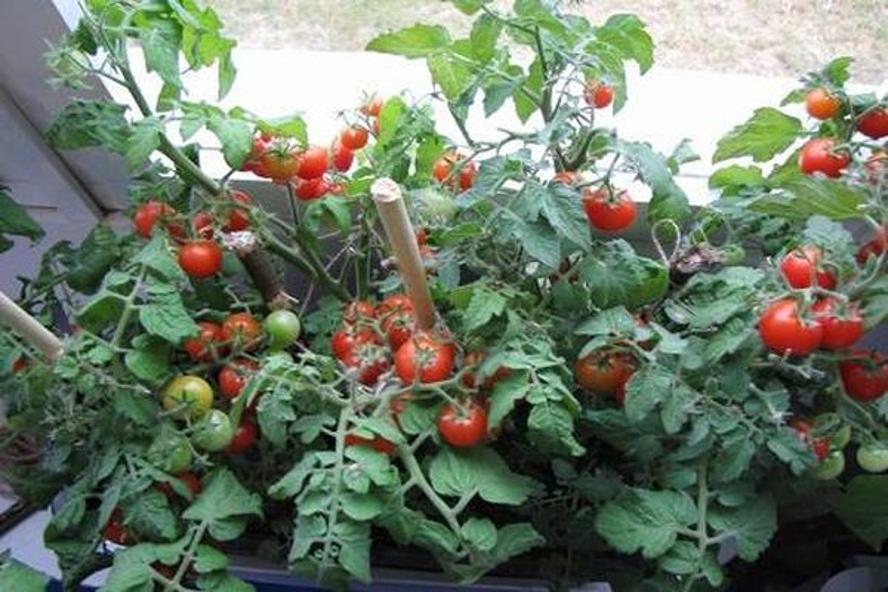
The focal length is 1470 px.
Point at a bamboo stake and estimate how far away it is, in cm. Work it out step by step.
Position in the image: (404, 249)
Endpoints: (382, 179), (429, 329)
Apparent size = √((429 − 382)² + (329 − 179)²) = 157 px
Physical size ≈ 7.9 cm
Distance from the camera = focal length × physical size ÷ apparent size = 1470 × 7.9 ÷ 157 = 74.0 cm
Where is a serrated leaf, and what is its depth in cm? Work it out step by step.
Position in the image: (759, 136)
Endpoints: (712, 156), (799, 122)
Apparent size = √((799 − 712)² + (156 − 122)²) = 93 px
Physical size ≈ 5.4 cm
Distance from the camera = focal length × physical size ÷ apparent size = 1470 × 5.4 ÷ 93 = 85.4 cm
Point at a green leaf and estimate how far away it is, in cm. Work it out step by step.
Position in the image: (646, 521)
Endpoints: (595, 529), (696, 511)
Apparent size = √((696 − 595)² + (529 − 511)²) = 103 px
Physical size ≈ 5.4 cm
Distance from the camera = focal length × physical size ÷ apparent size = 1470 × 5.4 ÷ 103 = 77.1 cm
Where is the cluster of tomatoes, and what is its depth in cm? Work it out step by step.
Position in the image: (410, 366)
Endpoints: (344, 313), (487, 431)
Apparent size = √((487 − 344)² + (431 − 313)²) = 185 px
Physical size ≈ 10.3 cm
Distance from the camera = focal length × physical size ÷ apparent size = 1470 × 10.3 ÷ 185 = 81.8 cm
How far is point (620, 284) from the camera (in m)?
0.78
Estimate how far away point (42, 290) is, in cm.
90.0
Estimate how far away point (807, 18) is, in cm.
97.4
